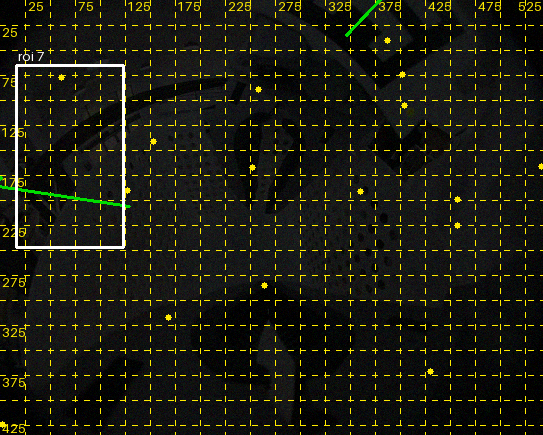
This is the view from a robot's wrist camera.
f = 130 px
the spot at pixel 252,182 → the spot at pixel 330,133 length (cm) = 8.1
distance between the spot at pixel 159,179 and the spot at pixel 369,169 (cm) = 28.6
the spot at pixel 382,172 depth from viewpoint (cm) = 10.2
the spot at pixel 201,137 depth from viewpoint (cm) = 16.7
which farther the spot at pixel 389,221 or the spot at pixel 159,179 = spot at pixel 159,179
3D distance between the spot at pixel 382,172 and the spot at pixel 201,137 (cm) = 23.0
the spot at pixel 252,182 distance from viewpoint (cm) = 12.5
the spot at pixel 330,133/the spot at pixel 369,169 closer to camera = spot at pixel 330,133
